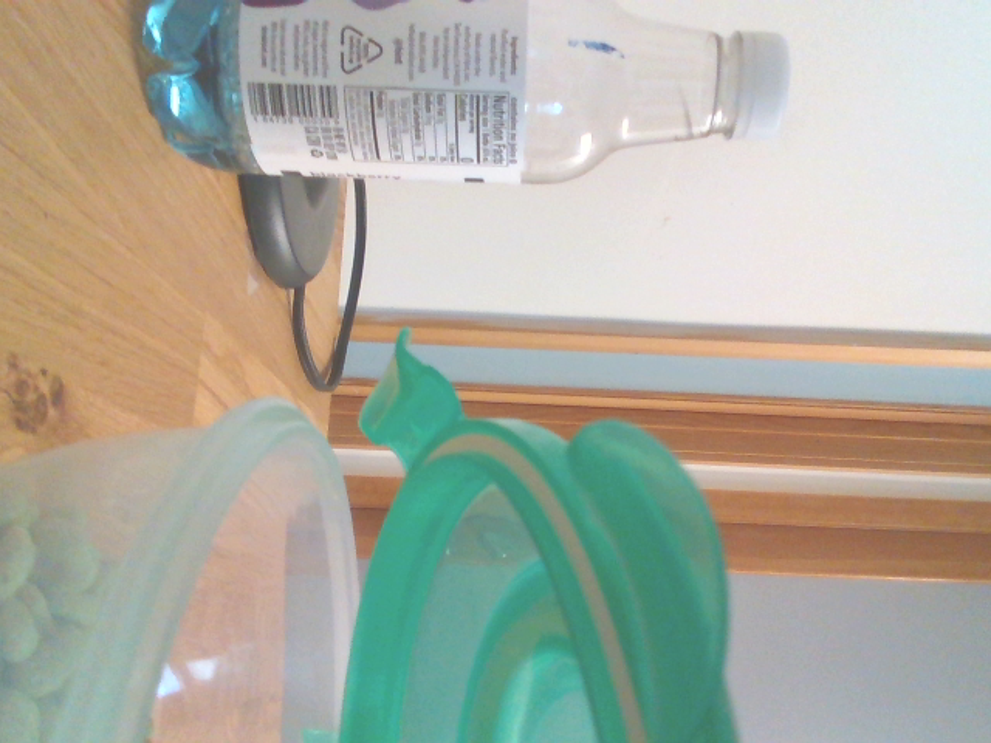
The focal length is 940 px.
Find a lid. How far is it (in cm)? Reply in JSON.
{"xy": [765, 68], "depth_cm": 29.4}
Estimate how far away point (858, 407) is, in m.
1.726
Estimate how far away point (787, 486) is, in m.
1.945
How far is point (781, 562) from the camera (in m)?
1.963
